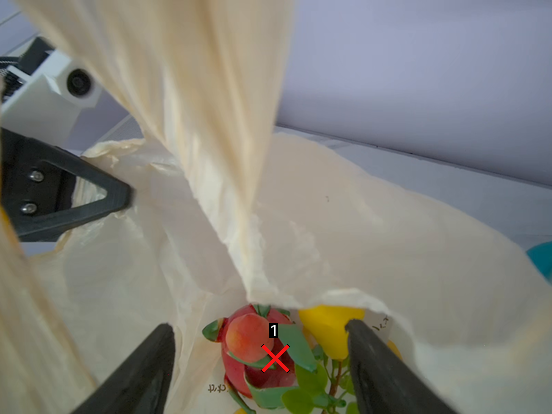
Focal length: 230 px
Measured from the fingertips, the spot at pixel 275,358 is 174 mm away.
